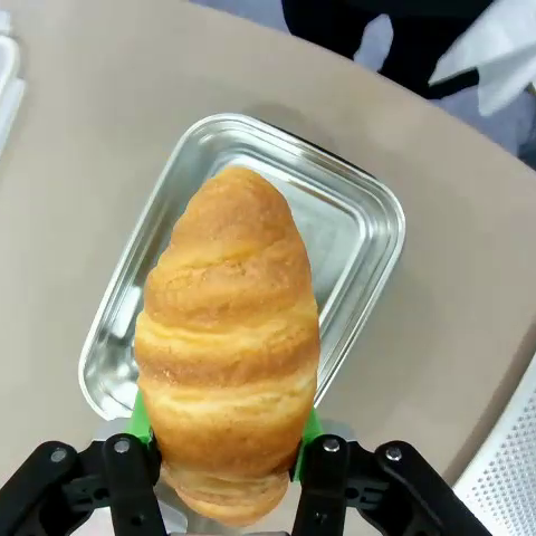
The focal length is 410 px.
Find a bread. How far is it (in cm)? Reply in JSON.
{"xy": [228, 328], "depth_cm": 9.8}
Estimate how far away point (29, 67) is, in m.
0.268
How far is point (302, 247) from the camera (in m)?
0.107
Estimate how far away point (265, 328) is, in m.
0.099
